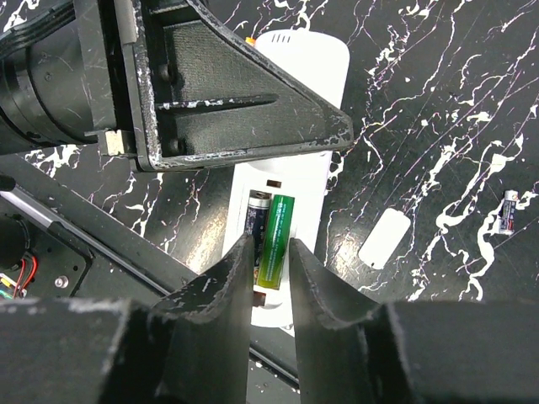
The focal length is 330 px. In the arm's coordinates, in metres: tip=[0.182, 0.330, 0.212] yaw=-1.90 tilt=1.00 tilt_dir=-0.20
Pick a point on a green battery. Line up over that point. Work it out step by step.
Green battery: at (277, 236)
Spot straight below the gripper: (269, 248)
Offset right in the picture ≈ 0.003 m
Offset up in the picture ≈ 0.005 m
Picture right, in the arm's axes = (cos(yaw), sin(yaw)) = (cos(-1.90), sin(-1.90)) = (-0.323, -0.946)
Picture up, in the arm's axes = (-sin(yaw), cos(yaw)) = (0.946, -0.323)
Move = offset right · picture right + offset up · picture up = 0.003 · (-0.323, -0.946) + 0.005 · (0.946, -0.323) = (0.004, -0.004) m
Goal = tip + move = (0.182, 0.330) + (0.004, -0.004) = (0.186, 0.326) m
Distance to move = √(0.004² + (-0.004)²) = 0.006 m
Lined up before the move (within 0.02 m)? 0.006 < 0.02, so yes
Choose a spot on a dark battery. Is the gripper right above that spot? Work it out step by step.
Dark battery: at (257, 215)
Spot straight below the gripper: (269, 248)
Offset right in the picture ≈ -0.005 m
Offset up in the picture ≈ 0.016 m
Picture right, in the arm's axes = (cos(yaw), sin(yaw)) = (cos(-1.90), sin(-1.90)) = (-0.323, -0.946)
Picture up, in the arm's axes = (-sin(yaw), cos(yaw)) = (0.946, -0.323)
Move = offset right · picture right + offset up · picture up = -0.005 · (-0.323, -0.946) + 0.016 · (0.946, -0.323) = (0.017, 0.000) m
Goal = tip + move = (0.182, 0.330) + (0.017, 0.000) = (0.199, 0.330) m
Distance to move = √(0.017² + 0.000²) = 0.017 m
Lined up (within 0.02 m)? 0.017 < 0.02, so yes
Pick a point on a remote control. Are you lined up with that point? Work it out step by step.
Remote control: at (303, 63)
Spot straight below the gripper: (269, 248)
Offset right in the picture ≈ 0.018 m
Offset up in the picture ≈ 0.080 m
Picture right, in the arm's axes = (cos(yaw), sin(yaw)) = (cos(-1.90), sin(-1.90)) = (-0.323, -0.946)
Picture up, in the arm's axes = (-sin(yaw), cos(yaw)) = (0.946, -0.323)
Move = offset right · picture right + offset up · picture up = 0.018 · (-0.323, -0.946) + 0.080 · (0.946, -0.323) = (0.070, -0.043) m
Goal = tip + move = (0.182, 0.330) + (0.070, -0.043) = (0.252, 0.287) m
Distance to move = √(0.070² + (-0.043)²) = 0.082 m
Lined up (within 0.02 m)? 0.082 ≥ 0.02, so no
